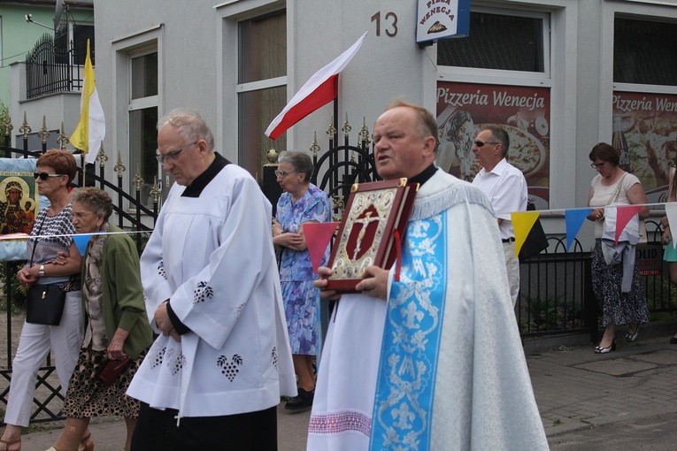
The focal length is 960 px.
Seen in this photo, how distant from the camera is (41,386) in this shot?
8164 millimetres

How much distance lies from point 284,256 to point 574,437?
2.47 metres

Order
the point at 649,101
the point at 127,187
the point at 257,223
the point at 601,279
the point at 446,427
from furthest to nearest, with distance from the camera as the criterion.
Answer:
the point at 127,187
the point at 649,101
the point at 601,279
the point at 257,223
the point at 446,427

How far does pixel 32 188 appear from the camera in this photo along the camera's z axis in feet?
21.9

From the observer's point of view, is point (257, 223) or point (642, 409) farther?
point (642, 409)

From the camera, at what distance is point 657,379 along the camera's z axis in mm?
7855

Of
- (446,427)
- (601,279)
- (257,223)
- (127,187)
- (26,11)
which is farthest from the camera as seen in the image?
(26,11)

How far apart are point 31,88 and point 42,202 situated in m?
13.1

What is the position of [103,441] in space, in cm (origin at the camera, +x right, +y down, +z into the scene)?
(-155, 143, 635)

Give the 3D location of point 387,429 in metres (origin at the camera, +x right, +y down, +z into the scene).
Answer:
(0.18, 0.76, 3.56)

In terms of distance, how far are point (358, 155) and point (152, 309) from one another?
4884mm

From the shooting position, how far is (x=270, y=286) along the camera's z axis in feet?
14.0

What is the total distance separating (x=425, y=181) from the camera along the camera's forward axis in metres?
3.71

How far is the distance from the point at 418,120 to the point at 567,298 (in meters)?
6.56

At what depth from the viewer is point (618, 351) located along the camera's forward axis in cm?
905

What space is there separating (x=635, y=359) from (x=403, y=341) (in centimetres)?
568

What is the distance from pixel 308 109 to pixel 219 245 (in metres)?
4.79

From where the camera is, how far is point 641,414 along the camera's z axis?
6.80 metres

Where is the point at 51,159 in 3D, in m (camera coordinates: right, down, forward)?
(-1.78, -0.41, 5.96)

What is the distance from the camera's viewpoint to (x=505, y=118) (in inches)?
392

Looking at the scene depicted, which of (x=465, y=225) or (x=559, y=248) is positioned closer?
(x=465, y=225)

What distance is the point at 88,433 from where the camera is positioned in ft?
19.4

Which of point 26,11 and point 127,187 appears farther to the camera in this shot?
point 26,11
